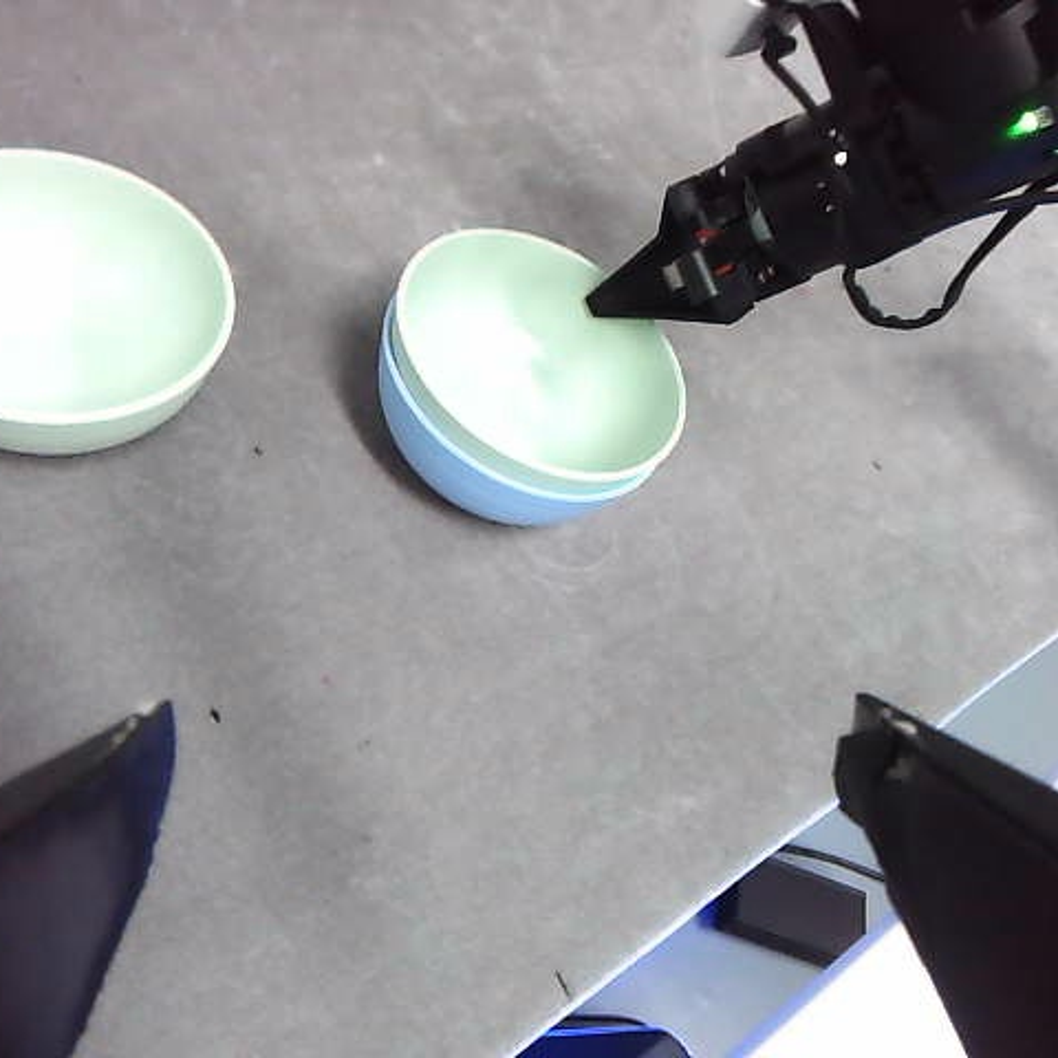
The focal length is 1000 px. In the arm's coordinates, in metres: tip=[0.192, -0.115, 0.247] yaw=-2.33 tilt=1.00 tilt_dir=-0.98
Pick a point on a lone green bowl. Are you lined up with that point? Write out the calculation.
Lone green bowl: pixel (34, 300)
Where the gripper would land if lowered straight down: (275, 1030)
Error right in the picture ≈ -0.138 m
Error up in the picture ≈ 0.270 m
Picture right, in the arm's axes = (cos(yaw), sin(yaw)) = (cos(-2.33), sin(-2.33)) = (-0.688, -0.725)
Picture up, in the arm's axes = (-sin(yaw), cos(yaw)) = (0.725, -0.688)
Move = error right × picture right + error up × picture up = -0.138 × (-0.688, -0.725) + 0.270 × (0.725, -0.688) = (0.291, -0.086) m
Target = tip + move = (0.192, -0.115) + (0.291, -0.086) = (0.483, -0.201) m
Length of the move = √(0.291² + (-0.086)²) = 0.303 m
Lined up (within 0.02 m)? 0.303 ≥ 0.02, so no
